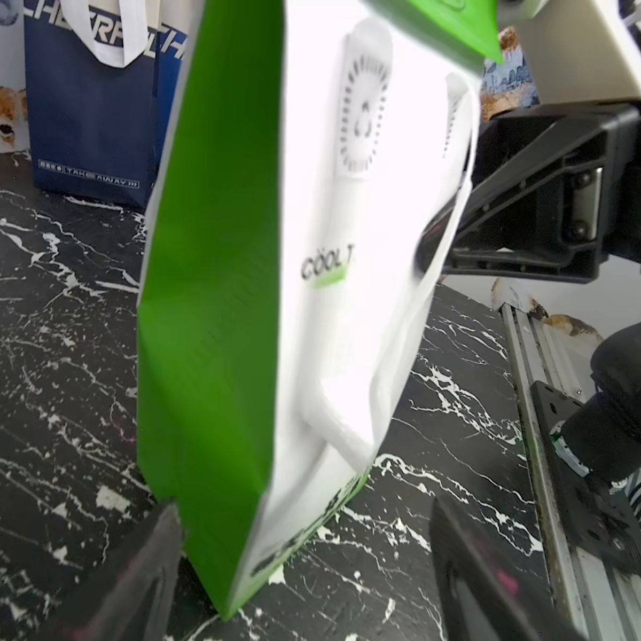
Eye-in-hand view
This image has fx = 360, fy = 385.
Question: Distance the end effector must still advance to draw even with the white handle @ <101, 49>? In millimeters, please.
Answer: 352 mm.

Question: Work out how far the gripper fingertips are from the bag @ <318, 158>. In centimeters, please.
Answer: 8 cm.

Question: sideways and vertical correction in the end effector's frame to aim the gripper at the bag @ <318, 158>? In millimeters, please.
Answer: Right by 2 mm, up by 80 mm.

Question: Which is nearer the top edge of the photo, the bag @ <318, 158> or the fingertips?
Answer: The bag @ <318, 158>.

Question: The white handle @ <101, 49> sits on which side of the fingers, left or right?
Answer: Left.

